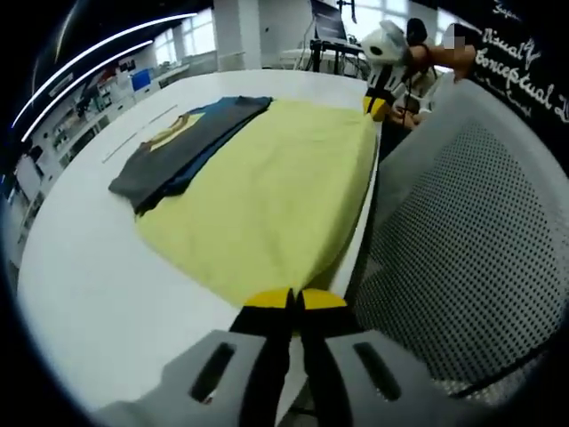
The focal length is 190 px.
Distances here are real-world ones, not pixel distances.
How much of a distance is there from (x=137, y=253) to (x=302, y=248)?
6.98 inches

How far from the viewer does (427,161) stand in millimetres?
144

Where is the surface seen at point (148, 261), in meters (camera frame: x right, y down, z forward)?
(-0.146, 0.053, 0.143)

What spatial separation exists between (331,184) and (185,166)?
0.187m

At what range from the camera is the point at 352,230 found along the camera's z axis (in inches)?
6.50

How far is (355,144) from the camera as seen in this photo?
22.3cm

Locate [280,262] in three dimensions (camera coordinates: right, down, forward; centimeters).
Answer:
(-0.9, 4.1, 13.8)

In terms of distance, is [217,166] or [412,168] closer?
[412,168]

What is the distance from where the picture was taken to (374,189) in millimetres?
201

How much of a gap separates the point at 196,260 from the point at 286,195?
0.342 ft

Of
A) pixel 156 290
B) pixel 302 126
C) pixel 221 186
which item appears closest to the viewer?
pixel 156 290

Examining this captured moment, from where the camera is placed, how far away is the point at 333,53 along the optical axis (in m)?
1.493

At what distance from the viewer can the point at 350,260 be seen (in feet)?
0.484

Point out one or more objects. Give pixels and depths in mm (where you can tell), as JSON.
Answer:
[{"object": "soft yellow garment", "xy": [268, 200], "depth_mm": 179}, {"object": "white table", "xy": [89, 293]}]

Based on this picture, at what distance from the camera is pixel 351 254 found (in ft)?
0.494

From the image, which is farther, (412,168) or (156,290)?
(412,168)

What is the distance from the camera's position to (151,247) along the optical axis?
152 mm

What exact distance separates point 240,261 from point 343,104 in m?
0.380
